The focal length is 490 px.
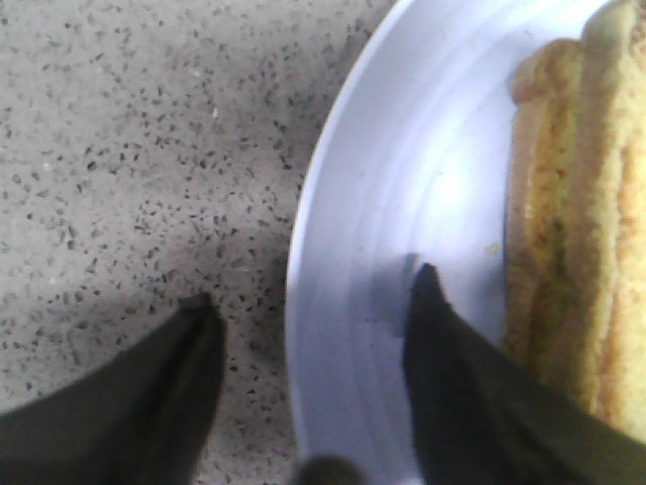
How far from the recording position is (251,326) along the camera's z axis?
134 millimetres

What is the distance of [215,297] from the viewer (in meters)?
0.13

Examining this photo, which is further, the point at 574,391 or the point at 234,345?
the point at 234,345

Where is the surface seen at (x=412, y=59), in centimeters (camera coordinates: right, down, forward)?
(2.0, -3.7, 11.5)

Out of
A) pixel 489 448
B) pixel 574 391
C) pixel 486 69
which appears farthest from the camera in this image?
pixel 486 69

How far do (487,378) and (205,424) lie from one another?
0.196 ft

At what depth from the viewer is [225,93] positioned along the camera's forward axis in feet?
0.45

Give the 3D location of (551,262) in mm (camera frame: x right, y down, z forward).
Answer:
(53, 10, 116)

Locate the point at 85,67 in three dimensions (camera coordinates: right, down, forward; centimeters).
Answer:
(-6.5, -4.2, 13.6)

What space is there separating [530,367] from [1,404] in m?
0.14

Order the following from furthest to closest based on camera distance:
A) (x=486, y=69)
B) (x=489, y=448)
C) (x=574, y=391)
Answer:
(x=486, y=69), (x=574, y=391), (x=489, y=448)

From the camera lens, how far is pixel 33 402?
7.1cm

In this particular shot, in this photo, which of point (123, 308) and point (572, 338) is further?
point (123, 308)

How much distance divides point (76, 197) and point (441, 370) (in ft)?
0.34

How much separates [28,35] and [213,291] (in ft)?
0.28

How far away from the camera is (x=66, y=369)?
13.3 cm

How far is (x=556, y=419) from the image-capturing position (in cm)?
7.2

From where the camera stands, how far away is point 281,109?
0.14 metres

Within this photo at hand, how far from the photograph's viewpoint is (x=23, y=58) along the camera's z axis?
135 millimetres

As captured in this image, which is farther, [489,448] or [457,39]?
[457,39]

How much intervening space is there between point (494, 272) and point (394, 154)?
0.141 ft

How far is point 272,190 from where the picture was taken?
136mm

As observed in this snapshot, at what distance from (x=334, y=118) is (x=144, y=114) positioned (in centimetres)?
6.0
